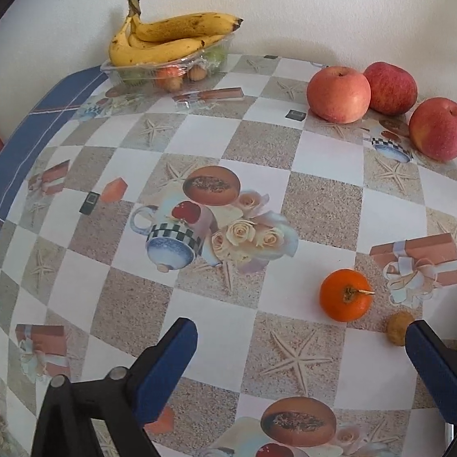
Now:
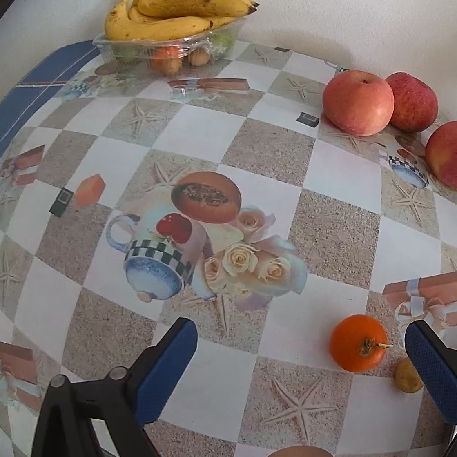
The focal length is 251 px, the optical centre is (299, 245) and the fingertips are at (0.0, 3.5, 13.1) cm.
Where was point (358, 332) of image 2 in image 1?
[341, 282]
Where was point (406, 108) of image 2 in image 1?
[385, 94]
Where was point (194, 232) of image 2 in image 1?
[202, 214]
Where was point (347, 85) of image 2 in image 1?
[324, 80]
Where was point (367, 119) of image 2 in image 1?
[345, 107]
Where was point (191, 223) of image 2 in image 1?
[199, 207]
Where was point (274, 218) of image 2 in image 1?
[268, 197]
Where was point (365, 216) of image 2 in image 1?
[348, 189]
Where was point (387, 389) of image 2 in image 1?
[380, 343]
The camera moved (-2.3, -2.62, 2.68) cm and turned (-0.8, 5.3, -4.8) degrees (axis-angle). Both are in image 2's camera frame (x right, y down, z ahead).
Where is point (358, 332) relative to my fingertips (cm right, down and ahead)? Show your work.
Match in image 1: (341, 282)
Lens distortion: too large to triangulate
Depth ~ 13.1 cm
Right of the camera ~ 3.3 cm
Down from the camera ~ 4.8 cm
From the fingertips = (right, down, depth) - fingertips = (3.3, 4.8, 13.1) - (0.0, 3.5, 13.1) = (3.3, 1.3, 0.0) cm
Between the fingers? maybe
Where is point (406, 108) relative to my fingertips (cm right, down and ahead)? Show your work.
Match in image 1: (385, 94)
Lens distortion: large, but it mostly cancels out here
With the camera's turn undone = (385, 94) rotated by (0.8, -5.3, 4.8) degrees = (372, 100)
Disparity in x = 372 - 406 = -34 px
Pixels from centre = 372 - 299 = 73 px
Depth = (focal length * move right - pixels from centre * move ahead) / disparity = (251 * (-2.3) - 73 * 2.68) / (-34) = (-577.3 - 195.64) / (-34) = -772.94 / (-34) = 22.7 cm
Right of the camera ~ 11.8 cm
Down from the camera ~ -15.0 cm
From the fingertips = (right, down, depth) - fingertips = (11.8, -15.0, 22.7) - (0.0, 3.5, 13.1) = (11.8, -18.5, 9.6) cm
Between the fingers? no
